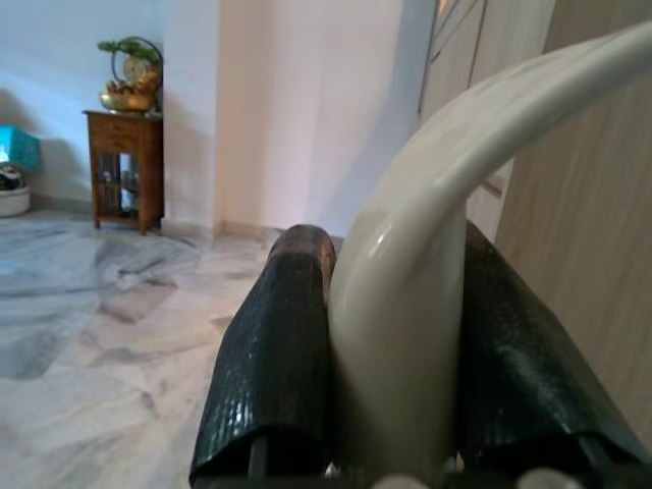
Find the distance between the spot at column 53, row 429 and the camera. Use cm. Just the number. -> 100.3
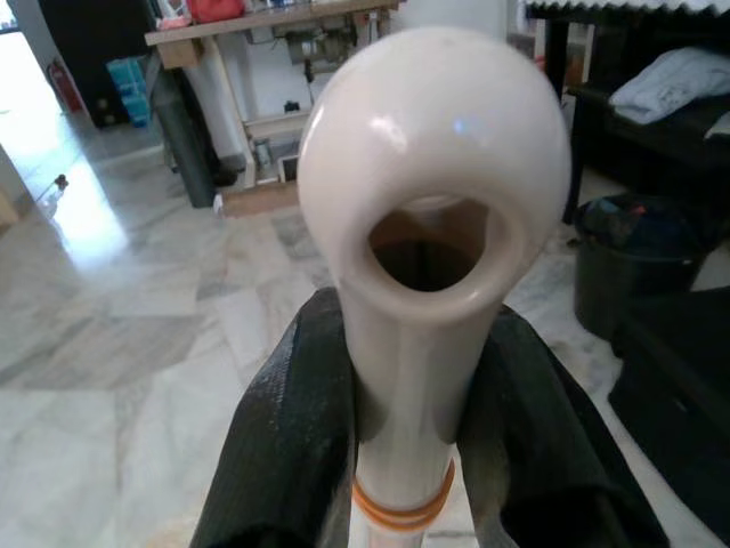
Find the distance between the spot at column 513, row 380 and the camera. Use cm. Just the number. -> 6.6
